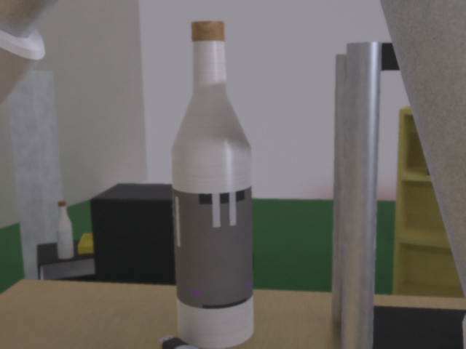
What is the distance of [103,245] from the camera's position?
162.3 centimetres

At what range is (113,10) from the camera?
531.1cm

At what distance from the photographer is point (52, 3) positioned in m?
0.263

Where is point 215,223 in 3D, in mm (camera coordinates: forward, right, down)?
(484, -16, 44)

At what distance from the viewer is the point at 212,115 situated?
481 mm

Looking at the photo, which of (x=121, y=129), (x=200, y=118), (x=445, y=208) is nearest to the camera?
(x=445, y=208)

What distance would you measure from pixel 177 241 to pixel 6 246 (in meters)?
3.606

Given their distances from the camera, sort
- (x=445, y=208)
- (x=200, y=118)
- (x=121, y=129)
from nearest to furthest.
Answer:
(x=445, y=208), (x=200, y=118), (x=121, y=129)

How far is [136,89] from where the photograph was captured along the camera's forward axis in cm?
573.2

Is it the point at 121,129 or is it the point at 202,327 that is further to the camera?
the point at 121,129

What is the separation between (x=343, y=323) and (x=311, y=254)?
3164mm

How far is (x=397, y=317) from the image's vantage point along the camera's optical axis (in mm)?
528

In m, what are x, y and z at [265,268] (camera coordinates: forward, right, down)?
(3.228, 0.194, 0.566)

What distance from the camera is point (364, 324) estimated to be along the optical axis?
0.344 m

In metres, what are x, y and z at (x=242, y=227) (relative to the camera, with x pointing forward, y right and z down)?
(0.498, 0.008, 0.050)

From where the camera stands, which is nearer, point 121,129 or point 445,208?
point 445,208

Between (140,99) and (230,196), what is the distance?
216.01 inches

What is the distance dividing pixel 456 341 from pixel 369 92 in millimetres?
282

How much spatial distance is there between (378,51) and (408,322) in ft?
1.006

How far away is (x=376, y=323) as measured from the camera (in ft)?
1.696

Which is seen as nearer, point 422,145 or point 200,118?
point 422,145

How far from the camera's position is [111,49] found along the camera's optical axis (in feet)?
17.441

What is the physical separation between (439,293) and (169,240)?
1210 millimetres
